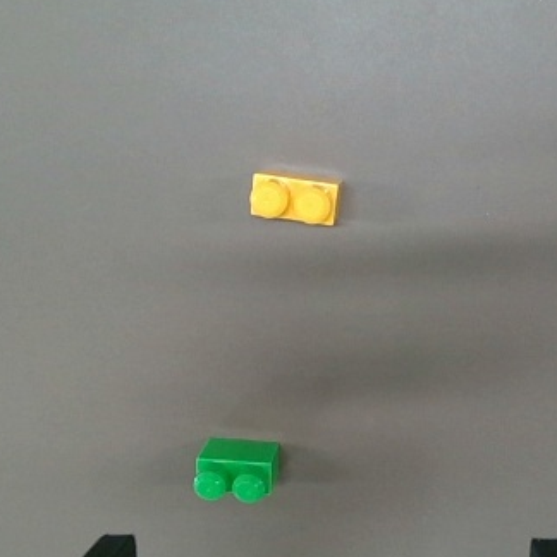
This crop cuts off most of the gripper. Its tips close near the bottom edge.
left/right shift for the green brick at [241, 466]	103 mm left
left/right shift for the yellow block at [306, 200]	42 mm left
the green brick at [241, 466] depth along approach from the fingertips	377 mm
